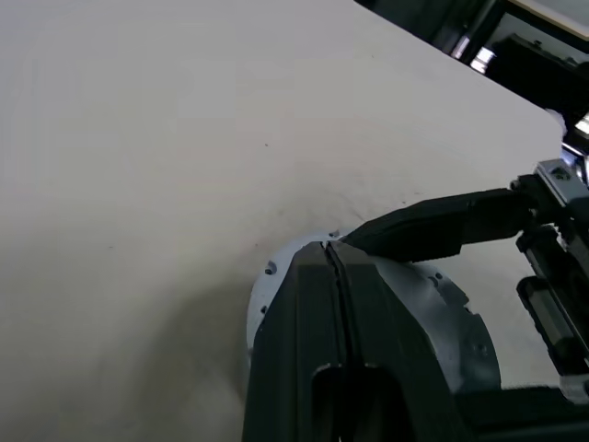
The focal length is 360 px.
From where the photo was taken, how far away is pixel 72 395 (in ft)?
0.378

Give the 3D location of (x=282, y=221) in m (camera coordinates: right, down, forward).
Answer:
(-0.007, -0.001, 0.197)

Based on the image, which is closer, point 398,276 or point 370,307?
point 370,307

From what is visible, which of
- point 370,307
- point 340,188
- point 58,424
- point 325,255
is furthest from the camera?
point 340,188

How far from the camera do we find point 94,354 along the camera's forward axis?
125 millimetres

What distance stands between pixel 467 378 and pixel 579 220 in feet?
0.210

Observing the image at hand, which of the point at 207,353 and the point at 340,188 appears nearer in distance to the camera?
the point at 207,353

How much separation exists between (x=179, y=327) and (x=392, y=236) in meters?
0.091

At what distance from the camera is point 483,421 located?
0.072 meters

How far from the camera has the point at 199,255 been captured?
0.540ft

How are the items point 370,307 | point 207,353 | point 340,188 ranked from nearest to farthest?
point 370,307, point 207,353, point 340,188

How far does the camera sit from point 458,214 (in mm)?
137

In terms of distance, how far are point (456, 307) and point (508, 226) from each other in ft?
0.129

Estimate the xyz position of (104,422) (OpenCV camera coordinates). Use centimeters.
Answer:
(-6.1, 6.4, 11.3)

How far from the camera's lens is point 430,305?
132 mm

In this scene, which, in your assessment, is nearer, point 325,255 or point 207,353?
point 325,255

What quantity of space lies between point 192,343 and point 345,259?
0.087m

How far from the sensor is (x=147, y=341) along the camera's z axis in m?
0.134

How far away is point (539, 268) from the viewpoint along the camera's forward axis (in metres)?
0.133

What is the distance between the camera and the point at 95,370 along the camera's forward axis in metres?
0.122

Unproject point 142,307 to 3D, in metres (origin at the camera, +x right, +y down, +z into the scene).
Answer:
(-0.061, 0.033, 0.142)

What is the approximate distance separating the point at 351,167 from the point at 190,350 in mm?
166

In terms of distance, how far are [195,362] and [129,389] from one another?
0.024m
